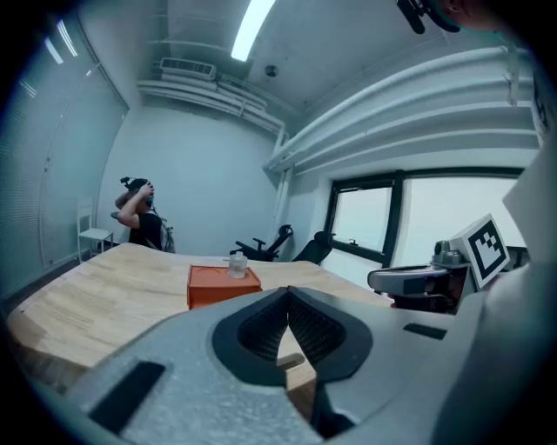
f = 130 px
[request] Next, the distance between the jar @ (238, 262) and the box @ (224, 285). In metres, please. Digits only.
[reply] 0.09
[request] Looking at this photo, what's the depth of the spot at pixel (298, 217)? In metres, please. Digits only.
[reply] 1.98
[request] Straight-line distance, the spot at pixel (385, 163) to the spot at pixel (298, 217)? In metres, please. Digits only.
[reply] 1.31
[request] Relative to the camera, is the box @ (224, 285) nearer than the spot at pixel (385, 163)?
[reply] yes
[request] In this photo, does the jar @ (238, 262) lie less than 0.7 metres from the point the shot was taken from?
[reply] yes
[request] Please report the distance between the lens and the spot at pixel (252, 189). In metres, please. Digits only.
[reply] 2.34
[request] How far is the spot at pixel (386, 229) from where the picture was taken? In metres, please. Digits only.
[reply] 1.09
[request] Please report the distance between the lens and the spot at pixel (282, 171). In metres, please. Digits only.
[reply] 2.33
